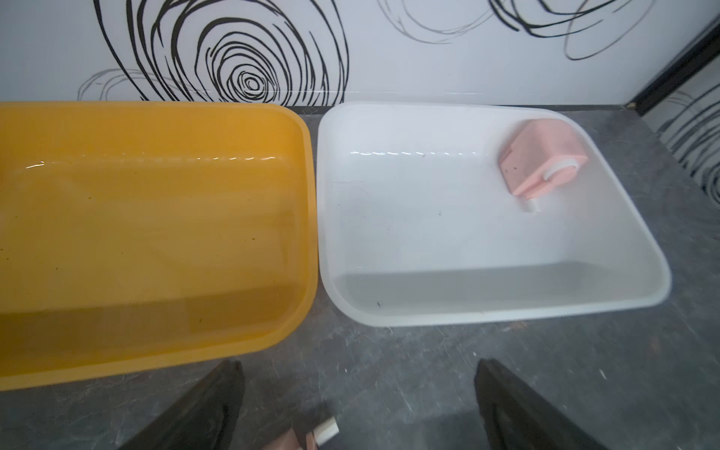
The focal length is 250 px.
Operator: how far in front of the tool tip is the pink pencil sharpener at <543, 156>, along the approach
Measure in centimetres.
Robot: 24.3
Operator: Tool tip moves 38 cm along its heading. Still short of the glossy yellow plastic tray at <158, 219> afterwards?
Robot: No
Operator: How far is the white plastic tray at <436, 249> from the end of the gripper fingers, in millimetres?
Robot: 239
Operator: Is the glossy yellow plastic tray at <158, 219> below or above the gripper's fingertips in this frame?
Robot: Above
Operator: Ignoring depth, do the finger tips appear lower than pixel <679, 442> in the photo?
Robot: No
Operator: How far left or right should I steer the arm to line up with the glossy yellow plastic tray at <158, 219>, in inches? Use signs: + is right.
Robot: -9.0
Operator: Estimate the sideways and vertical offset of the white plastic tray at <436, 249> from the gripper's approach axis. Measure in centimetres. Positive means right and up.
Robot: (9.8, -7.6)
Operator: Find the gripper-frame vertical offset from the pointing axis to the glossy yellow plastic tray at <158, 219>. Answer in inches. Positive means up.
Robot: -1.4
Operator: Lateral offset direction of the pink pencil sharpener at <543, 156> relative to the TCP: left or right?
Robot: right
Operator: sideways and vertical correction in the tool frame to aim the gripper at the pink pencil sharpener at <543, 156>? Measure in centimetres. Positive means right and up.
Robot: (22.5, 2.2)
